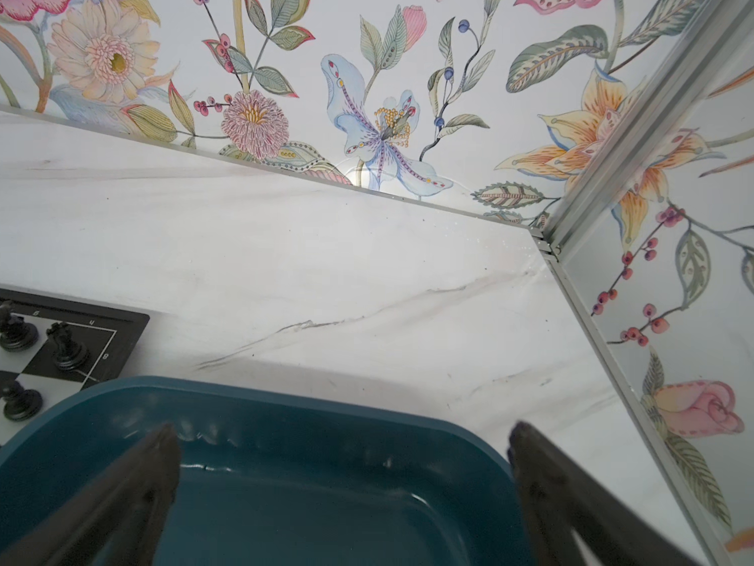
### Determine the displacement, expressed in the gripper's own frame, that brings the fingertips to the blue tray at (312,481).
It's 16 mm left, 123 mm down and 62 mm forward in the gripper's frame.

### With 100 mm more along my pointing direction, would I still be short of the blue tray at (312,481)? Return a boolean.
False

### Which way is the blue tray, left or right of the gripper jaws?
The answer is left.

